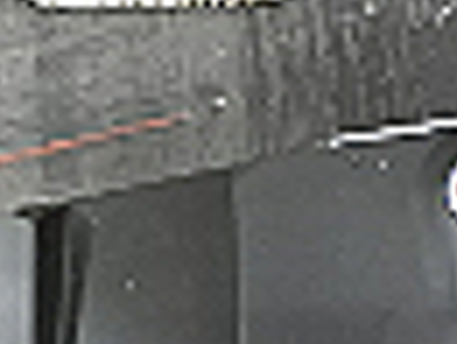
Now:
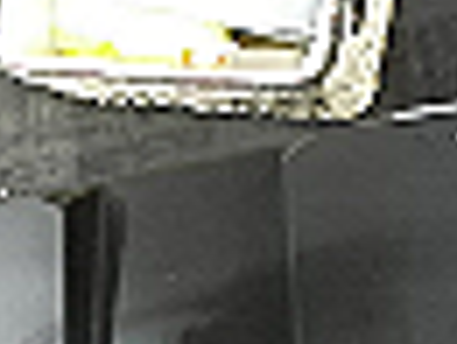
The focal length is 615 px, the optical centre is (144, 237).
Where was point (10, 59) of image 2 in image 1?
out of view
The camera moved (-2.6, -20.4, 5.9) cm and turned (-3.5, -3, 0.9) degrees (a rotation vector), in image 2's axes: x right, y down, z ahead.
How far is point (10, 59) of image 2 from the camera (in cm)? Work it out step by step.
Same point in image 1: out of view, so can't triangulate
Depth by eye ≈ 66.0 cm
